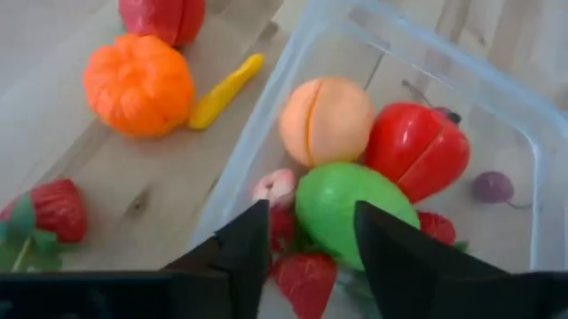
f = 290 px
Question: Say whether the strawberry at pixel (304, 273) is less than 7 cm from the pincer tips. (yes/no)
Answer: yes

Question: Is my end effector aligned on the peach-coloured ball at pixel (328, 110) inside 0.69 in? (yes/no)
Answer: no

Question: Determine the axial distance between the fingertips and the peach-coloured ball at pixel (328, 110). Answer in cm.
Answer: That'd be 4.9 cm.

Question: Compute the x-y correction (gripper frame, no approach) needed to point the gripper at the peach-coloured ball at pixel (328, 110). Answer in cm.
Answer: It's 1.1 cm to the right and 3.0 cm up in the gripper's frame.

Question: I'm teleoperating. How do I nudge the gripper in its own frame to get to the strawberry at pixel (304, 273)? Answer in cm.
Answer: In the gripper frame, the offset from the fingertips to the strawberry at pixel (304, 273) is 0.2 cm to the left, 3.9 cm down and 1.2 cm forward.

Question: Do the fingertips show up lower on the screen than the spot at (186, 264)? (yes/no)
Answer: No.

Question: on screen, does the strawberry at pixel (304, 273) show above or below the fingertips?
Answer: In the image, the strawberry at pixel (304, 273) is below the fingertips.

